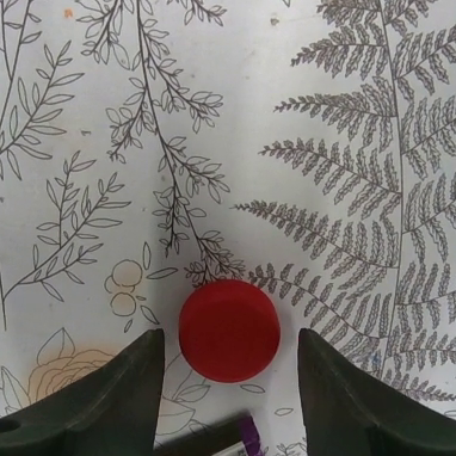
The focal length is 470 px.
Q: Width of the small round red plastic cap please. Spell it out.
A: three centimetres
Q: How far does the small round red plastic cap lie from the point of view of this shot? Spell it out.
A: fourteen centimetres
